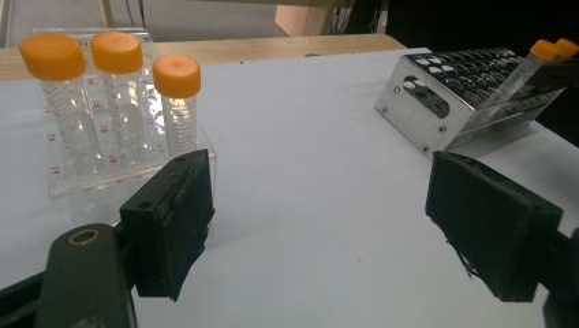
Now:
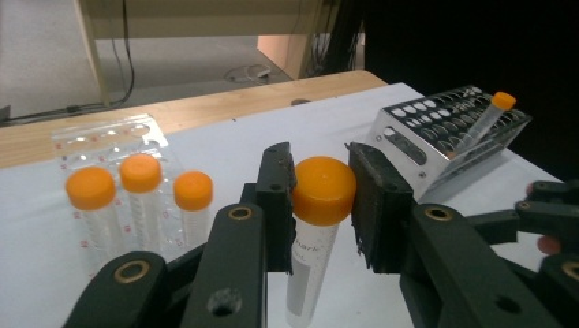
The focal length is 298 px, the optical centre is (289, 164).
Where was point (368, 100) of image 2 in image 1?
[386, 60]
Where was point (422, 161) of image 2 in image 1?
[444, 114]
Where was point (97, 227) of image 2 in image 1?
[63, 111]
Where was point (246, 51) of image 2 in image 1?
[263, 23]
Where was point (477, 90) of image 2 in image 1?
[510, 53]
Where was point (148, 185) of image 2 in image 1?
[125, 64]
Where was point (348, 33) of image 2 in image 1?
[370, 8]
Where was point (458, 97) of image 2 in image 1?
[488, 56]
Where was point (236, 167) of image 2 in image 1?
[240, 107]
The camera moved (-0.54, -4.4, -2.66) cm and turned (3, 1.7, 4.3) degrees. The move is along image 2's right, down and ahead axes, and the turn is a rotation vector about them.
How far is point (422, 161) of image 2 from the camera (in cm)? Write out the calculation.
In image 1: (444, 114)
Lens distortion: small
With the camera's turn undone = (444, 114) rotated by (-3, -1.7, -4.3) degrees = (428, 120)
Disparity in y = 120 − 161 = -41 px
Pixels from centre = 120 − 164 = -44 px
Depth = (focal length × move down − pixels from centre × move ahead) ÷ disparity = (298 × (-4.4) − (-44) × (-2.66)) ÷ (-41) = (-1311.2 − 117.04) ÷ (-41) = -1428.24 ÷ (-41) = 34.8 cm
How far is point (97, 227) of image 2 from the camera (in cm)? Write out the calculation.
In image 1: (63, 111)
Lens distortion: small
With the camera's turn undone = (63, 111) rotated by (-3, -1.7, -4.3) degrees = (47, 144)
Disparity in y = 144 − 227 = -83 px
Pixels from centre = 144 − 164 = -20 px
Depth = (focal length × move down − pixels from centre × move ahead) ÷ disparity = (298 × (-4.4) − (-20) × (-2.66)) ÷ (-83) = (-1311.2 − 53.2) ÷ (-83) = -1364.4 ÷ (-83) = 16.4 cm
